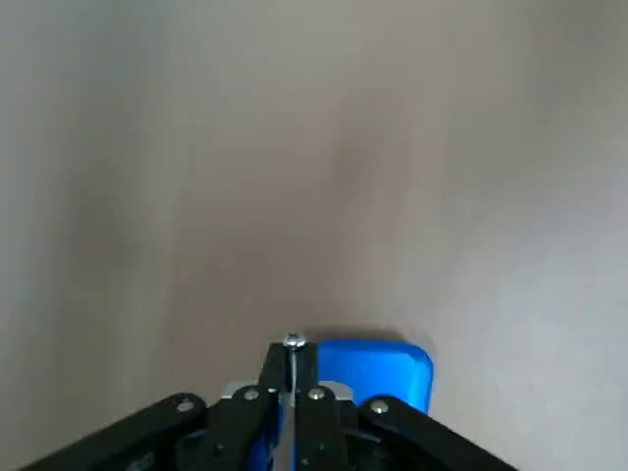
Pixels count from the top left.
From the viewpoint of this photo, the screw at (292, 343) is 14.7 cm away.
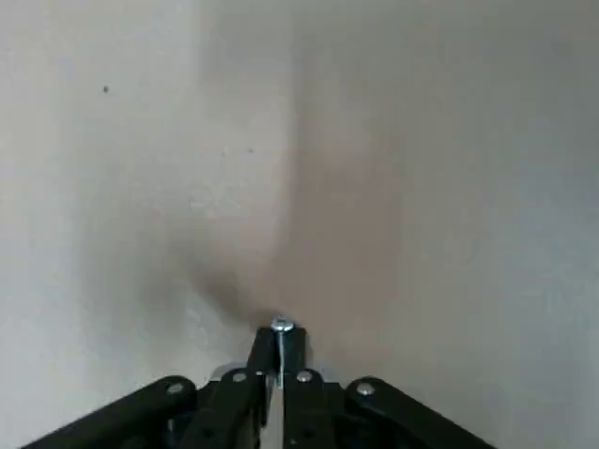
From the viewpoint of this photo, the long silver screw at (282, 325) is 15.0 cm away.
